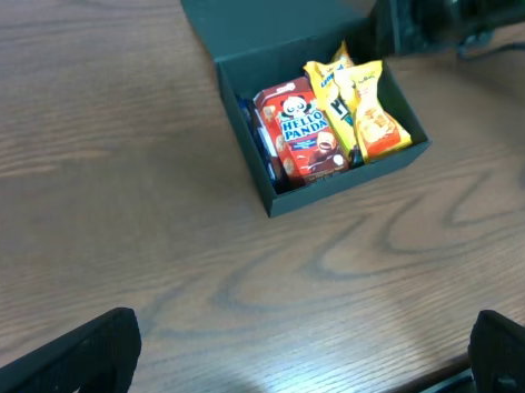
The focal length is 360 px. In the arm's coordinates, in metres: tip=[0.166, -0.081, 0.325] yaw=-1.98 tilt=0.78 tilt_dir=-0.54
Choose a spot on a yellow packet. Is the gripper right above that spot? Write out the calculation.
Yellow packet: at (382, 134)
Going straight down, the gripper lands at: (262, 320)
Gap right in the picture ≈ 0.132 m
Gap up in the picture ≈ 0.214 m
Picture right, in the arm's axes = (cos(yaw), sin(yaw)) = (cos(-1.98), sin(-1.98)) = (-0.398, -0.917)
Picture up, in the arm's axes = (-sin(yaw), cos(yaw)) = (0.917, -0.398)
Move = gap right × picture right + gap up × picture up = 0.132 × (-0.398, -0.917) + 0.214 × (0.917, -0.398) = (0.144, -0.206) m
New position = tip + move = (0.166, -0.081) + (0.144, -0.206) = (0.310, -0.287) m
Length of the move = √(0.144² + (-0.206)²) = 0.251 m
Lined up (within 0.02 m)? 0.251 ≥ 0.02, so no
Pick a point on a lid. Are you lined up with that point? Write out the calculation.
Lid: at (240, 26)
Going straight down, the gripper lands at: (262, 320)
Gap right in the picture ≈ -0.046 m
Gap up in the picture ≈ 0.352 m
Picture right, in the arm's axes = (cos(yaw), sin(yaw)) = (cos(-1.98), sin(-1.98)) = (-0.398, -0.917)
Picture up, in the arm's axes = (-sin(yaw), cos(yaw)) = (0.917, -0.398)
Move = gap right × picture right + gap up × picture up = -0.046 × (-0.398, -0.917) + 0.352 × (0.917, -0.398) = (0.341, -0.098) m
New position = tip + move = (0.166, -0.081) + (0.341, -0.098) = (0.507, -0.179) m
Length of the move = √(0.341² + (-0.098)²) = 0.355 m
Lined up (within 0.02 m)? 0.355 ≥ 0.02, so no
